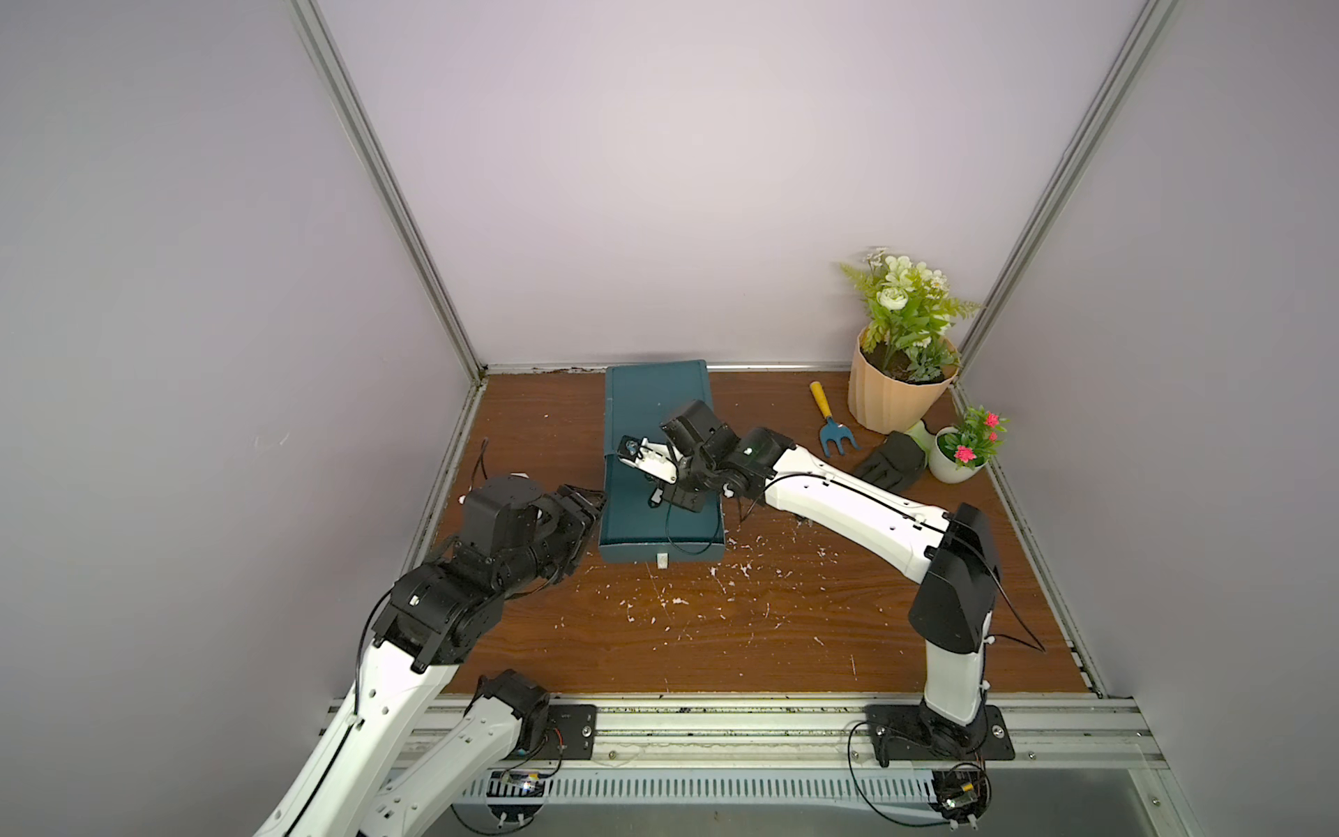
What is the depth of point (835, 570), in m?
0.915
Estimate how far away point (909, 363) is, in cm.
102.9
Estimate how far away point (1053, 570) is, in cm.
95.7
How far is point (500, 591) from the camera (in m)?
0.476
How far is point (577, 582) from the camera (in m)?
0.907
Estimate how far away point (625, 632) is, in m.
0.853
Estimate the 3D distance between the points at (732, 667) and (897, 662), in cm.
26.9
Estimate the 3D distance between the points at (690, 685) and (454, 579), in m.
0.487
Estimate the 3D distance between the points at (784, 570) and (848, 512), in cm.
43.4
